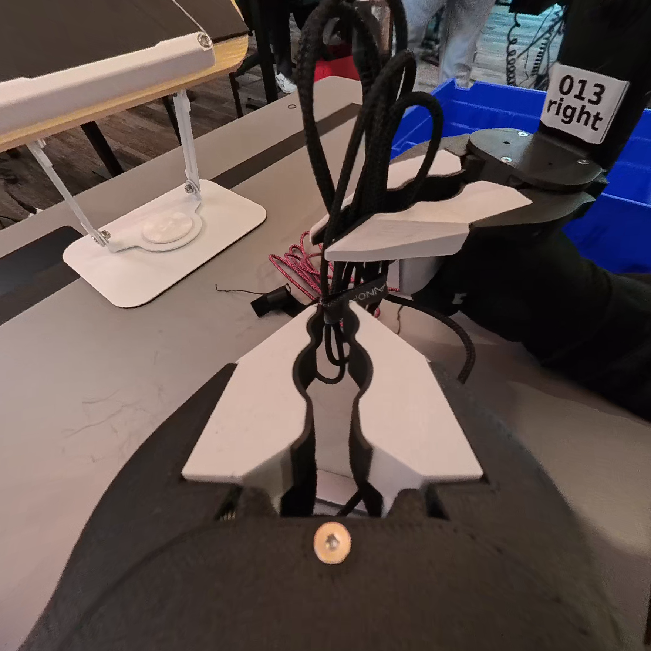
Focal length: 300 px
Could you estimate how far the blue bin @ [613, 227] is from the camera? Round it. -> 26 cm
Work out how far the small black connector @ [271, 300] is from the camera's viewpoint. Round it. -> 31 cm
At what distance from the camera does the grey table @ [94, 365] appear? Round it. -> 29 cm
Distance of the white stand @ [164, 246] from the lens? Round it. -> 38 cm
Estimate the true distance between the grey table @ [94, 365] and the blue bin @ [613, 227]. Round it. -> 50 cm
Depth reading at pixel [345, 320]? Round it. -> 12 cm
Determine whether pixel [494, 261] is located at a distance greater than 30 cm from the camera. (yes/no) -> No
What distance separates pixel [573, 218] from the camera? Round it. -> 15 cm
